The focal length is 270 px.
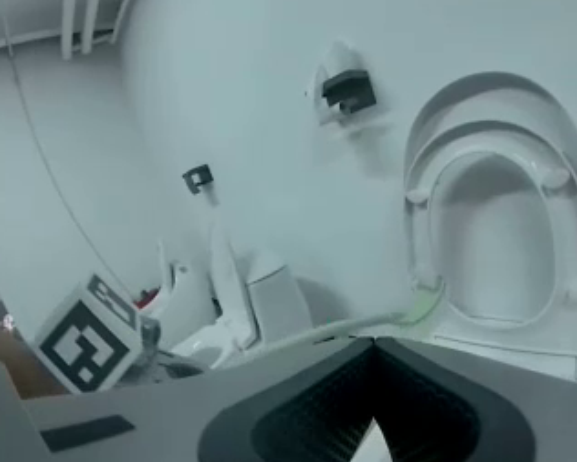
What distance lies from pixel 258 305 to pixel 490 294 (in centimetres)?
74.5

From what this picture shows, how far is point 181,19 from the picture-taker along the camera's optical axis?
1268mm

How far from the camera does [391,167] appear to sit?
747 mm

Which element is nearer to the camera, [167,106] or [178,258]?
[167,106]

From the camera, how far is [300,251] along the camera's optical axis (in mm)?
1261

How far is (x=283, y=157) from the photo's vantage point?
108.4cm

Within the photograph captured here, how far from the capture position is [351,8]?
0.618m

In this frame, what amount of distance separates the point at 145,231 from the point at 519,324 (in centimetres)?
259.6

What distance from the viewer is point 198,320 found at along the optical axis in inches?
71.85

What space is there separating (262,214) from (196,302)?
33.83 inches

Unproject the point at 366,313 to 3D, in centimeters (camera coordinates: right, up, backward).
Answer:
(31.3, -35.5, -112.5)

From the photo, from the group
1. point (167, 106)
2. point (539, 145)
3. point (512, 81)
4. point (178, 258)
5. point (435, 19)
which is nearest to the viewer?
point (539, 145)

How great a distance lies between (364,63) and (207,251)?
1.750 metres

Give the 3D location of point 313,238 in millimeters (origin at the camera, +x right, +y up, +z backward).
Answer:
(100, -31, -1157)

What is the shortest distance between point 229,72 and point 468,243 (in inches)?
45.69

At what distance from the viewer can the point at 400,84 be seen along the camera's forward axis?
24.33 inches

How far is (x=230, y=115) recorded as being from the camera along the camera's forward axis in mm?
1238

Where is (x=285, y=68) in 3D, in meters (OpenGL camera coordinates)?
(-0.036, 0.561, -0.889)

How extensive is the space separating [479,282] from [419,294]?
0.136 meters

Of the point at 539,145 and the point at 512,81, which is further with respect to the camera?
the point at 512,81

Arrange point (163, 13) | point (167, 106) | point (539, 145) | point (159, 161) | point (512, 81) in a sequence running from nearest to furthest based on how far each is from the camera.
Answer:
point (539, 145), point (512, 81), point (163, 13), point (167, 106), point (159, 161)

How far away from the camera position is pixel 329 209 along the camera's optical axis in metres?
1.014
